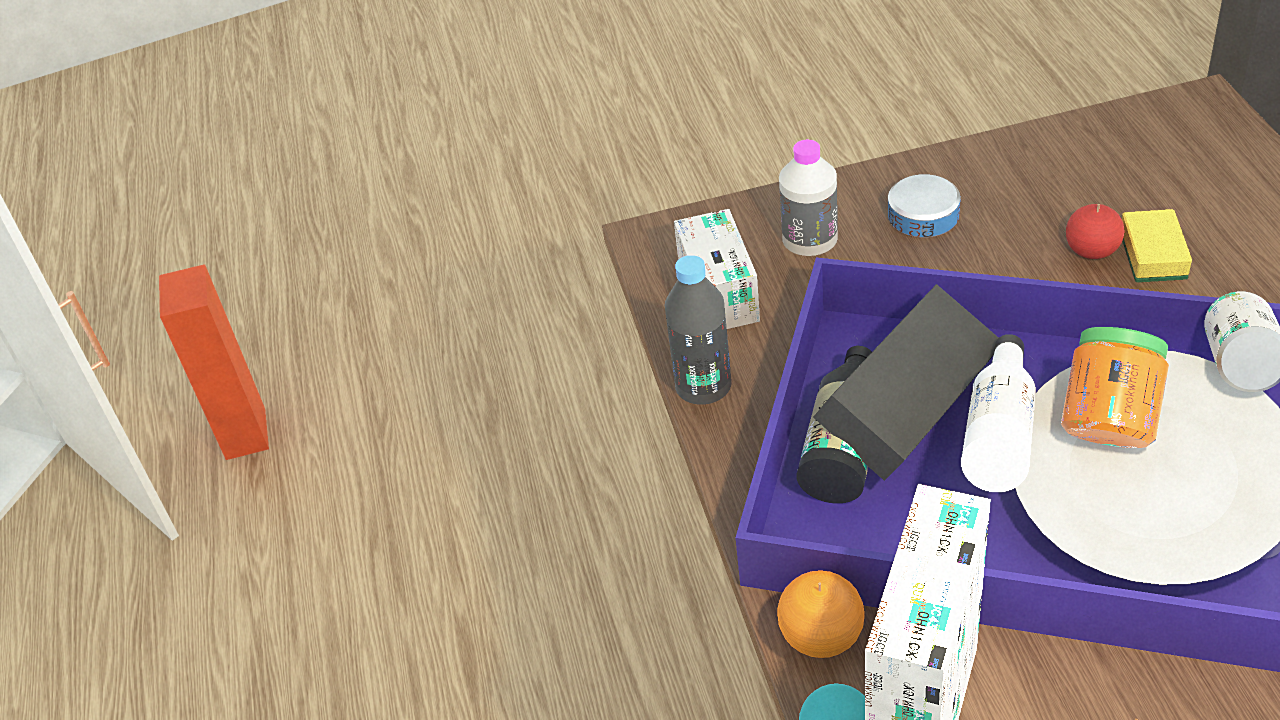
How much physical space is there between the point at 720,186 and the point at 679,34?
0.591 meters

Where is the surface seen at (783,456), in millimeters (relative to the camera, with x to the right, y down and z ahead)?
(150, 101, 1552)

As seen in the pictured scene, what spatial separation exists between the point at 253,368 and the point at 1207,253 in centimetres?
181.7

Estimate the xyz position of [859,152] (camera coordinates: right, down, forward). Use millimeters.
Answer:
(462, -437, 3132)

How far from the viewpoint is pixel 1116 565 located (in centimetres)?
136.6

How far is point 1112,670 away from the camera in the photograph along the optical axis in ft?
4.384

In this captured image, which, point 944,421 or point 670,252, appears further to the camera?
point 670,252

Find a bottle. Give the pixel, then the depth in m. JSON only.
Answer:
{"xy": [808, 201], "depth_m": 1.714}

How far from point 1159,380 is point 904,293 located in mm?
331

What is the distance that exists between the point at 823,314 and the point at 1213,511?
0.485 metres

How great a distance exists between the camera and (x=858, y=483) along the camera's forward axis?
1.468 m

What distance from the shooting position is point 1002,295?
1.612 m

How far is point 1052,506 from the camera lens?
4.657ft

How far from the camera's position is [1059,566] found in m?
1.418

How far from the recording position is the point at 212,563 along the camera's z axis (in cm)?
253.0

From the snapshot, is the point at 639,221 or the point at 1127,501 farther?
the point at 639,221

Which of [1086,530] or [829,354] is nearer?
[1086,530]

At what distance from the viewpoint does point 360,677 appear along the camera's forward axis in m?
2.334

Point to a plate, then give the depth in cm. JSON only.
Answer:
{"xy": [1164, 486], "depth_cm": 142.1}
